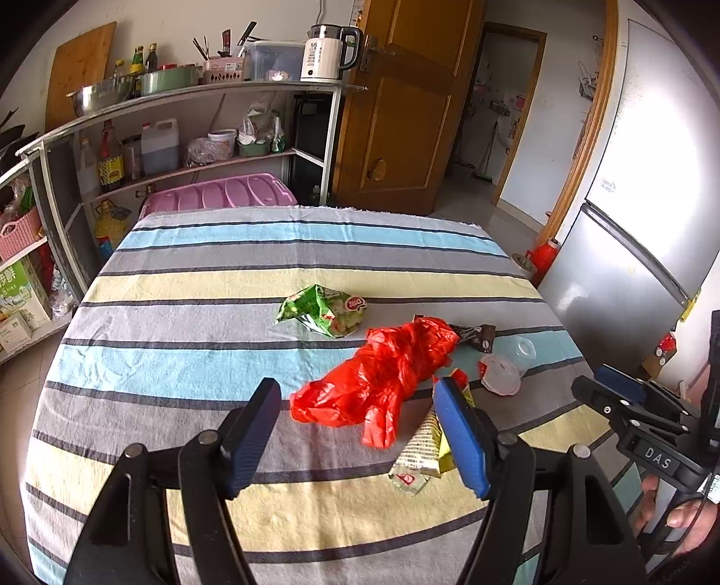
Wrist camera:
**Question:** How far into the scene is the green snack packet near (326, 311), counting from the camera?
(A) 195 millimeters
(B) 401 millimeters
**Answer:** A

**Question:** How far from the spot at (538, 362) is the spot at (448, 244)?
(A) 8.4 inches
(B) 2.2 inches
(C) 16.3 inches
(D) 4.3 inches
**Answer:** A

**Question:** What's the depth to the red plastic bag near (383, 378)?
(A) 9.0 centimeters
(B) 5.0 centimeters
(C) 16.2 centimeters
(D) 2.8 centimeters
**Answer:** C

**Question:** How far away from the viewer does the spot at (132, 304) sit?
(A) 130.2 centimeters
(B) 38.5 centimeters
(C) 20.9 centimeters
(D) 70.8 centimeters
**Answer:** C

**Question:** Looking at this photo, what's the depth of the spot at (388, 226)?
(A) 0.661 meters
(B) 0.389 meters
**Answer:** B

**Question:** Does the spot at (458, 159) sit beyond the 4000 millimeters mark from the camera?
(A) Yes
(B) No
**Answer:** B

